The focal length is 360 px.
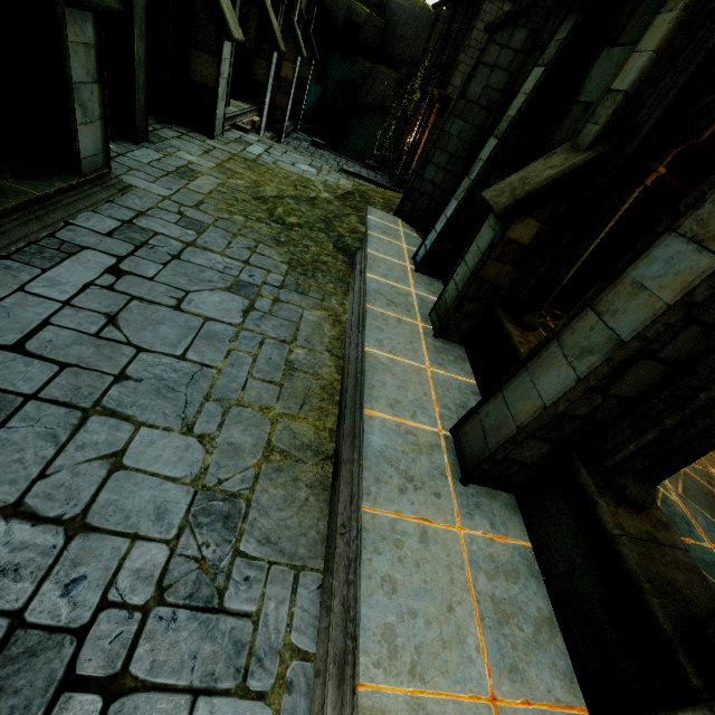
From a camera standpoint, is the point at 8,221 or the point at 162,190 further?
the point at 162,190

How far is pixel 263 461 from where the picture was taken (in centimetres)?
334

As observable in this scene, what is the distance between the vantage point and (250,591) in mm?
2559

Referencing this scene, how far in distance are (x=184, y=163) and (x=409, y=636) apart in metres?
9.60

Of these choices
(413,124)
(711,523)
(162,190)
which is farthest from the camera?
(413,124)

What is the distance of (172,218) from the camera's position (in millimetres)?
6129

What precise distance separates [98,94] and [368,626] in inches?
301

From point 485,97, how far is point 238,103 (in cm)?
1069

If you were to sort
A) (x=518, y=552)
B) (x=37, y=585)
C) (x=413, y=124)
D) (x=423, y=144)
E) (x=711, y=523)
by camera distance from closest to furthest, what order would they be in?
(x=37, y=585) < (x=518, y=552) < (x=711, y=523) < (x=423, y=144) < (x=413, y=124)

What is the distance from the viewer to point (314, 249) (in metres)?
7.21

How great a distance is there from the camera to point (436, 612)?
8.56ft

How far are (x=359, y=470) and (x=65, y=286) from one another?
3.91 m

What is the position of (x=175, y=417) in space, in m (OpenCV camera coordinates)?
(-1.71, 0.56, 3.37)

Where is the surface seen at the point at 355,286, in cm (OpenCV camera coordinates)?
(-3, -129, 649)

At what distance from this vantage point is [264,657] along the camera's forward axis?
2316 mm

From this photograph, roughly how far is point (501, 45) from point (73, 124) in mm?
7982

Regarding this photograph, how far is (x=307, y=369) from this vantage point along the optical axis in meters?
4.50

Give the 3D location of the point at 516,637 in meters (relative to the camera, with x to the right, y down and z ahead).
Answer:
(1.19, 2.10, 2.68)

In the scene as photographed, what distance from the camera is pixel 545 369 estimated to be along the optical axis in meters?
3.18

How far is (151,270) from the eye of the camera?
15.9ft

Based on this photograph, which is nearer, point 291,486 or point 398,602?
point 398,602

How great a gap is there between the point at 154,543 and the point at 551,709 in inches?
116
